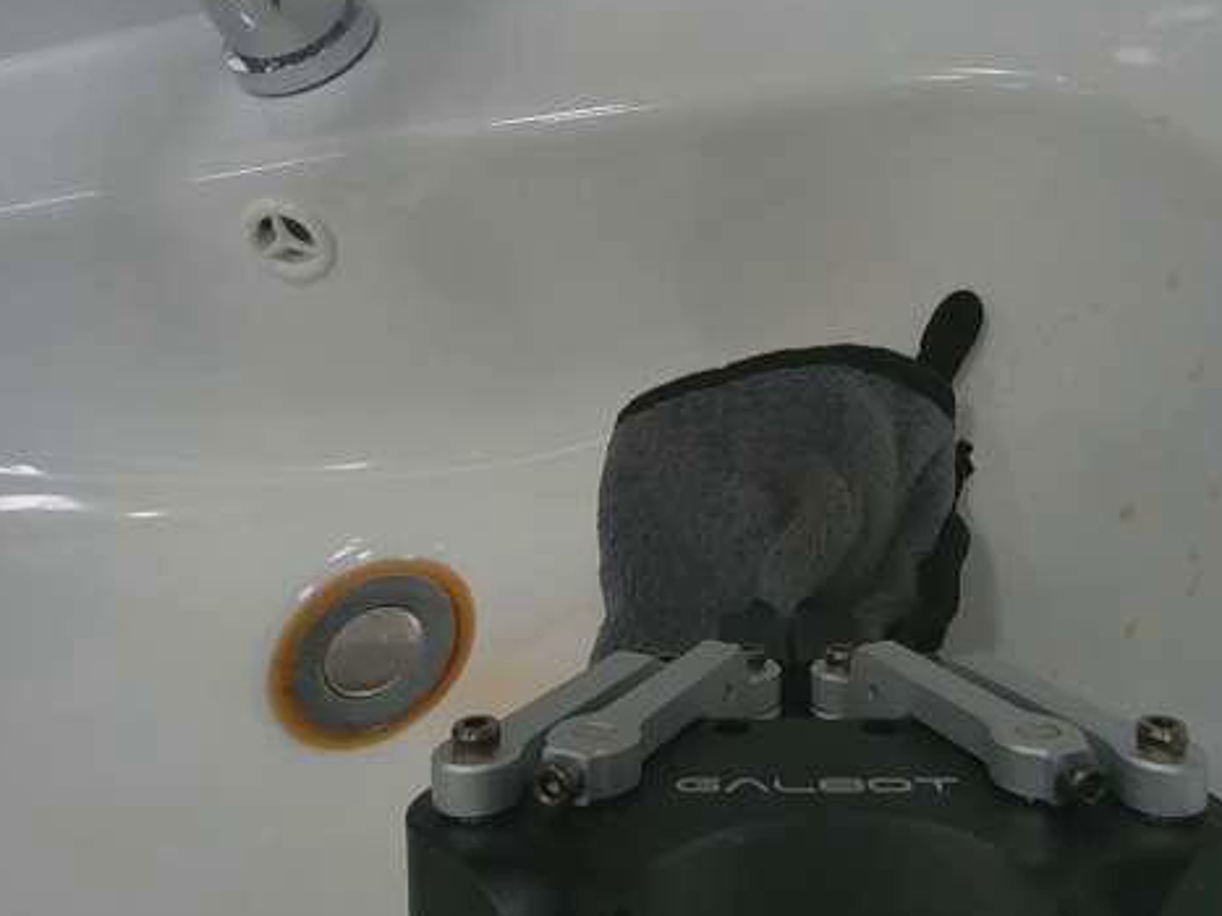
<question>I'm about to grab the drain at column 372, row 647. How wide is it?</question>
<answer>The drain at column 372, row 647: about 6.9 centimeters.</answer>
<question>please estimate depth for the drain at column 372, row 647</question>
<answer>It's 33.5 centimeters away.</answer>
